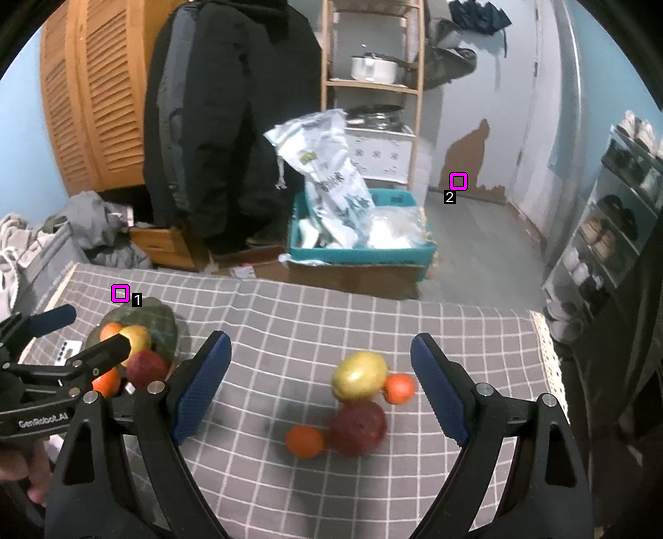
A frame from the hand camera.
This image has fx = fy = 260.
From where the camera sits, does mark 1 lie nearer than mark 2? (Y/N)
Y

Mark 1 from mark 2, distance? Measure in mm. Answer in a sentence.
Mark 1 and mark 2 sit about 1868 mm from each other.

